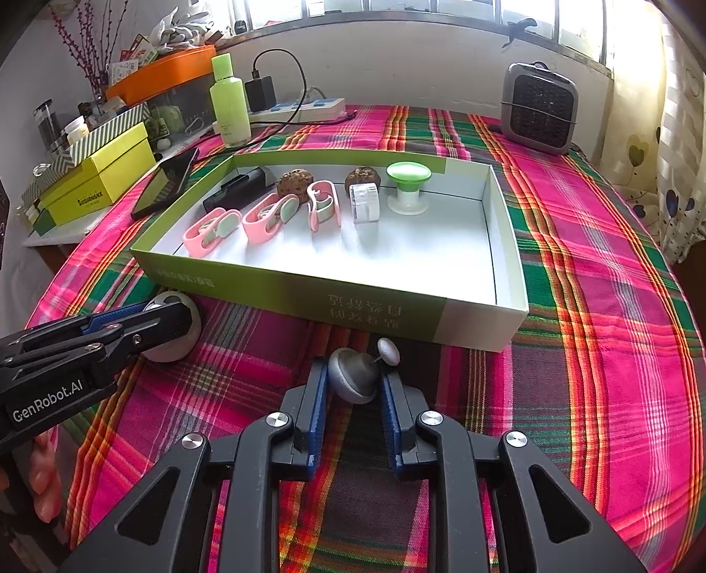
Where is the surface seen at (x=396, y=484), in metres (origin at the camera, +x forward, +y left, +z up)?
(0.093, -0.018, -0.081)

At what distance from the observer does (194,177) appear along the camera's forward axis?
0.30m

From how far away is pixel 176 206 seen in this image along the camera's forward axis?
18.8cm

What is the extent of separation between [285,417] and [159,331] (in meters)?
0.09

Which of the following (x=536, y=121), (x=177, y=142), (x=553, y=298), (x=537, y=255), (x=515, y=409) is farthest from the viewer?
(x=177, y=142)

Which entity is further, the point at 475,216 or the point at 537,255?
the point at 475,216

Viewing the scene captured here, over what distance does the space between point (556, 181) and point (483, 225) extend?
17.6 cm

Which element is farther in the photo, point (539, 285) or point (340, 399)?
point (539, 285)

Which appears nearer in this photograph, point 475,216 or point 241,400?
point 241,400

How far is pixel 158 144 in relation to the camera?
46.1 cm

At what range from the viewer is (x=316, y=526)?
0.270 feet

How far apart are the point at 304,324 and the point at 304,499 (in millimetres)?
90

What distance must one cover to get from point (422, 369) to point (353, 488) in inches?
2.52

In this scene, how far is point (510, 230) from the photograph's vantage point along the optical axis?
13.7 centimetres

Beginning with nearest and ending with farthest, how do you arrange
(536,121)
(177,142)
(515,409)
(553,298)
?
(515,409)
(553,298)
(536,121)
(177,142)

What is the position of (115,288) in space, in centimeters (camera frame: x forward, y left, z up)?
(18.4, 21.2, 0.1)

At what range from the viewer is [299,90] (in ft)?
1.74

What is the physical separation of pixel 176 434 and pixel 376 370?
10.8cm

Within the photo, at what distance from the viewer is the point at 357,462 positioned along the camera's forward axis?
101 millimetres

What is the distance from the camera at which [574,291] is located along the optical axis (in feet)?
0.49

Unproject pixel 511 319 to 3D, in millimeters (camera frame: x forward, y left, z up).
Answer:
(105, -67, -14)

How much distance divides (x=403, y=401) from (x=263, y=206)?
17.5 centimetres

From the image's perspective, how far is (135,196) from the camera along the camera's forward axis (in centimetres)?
31.1
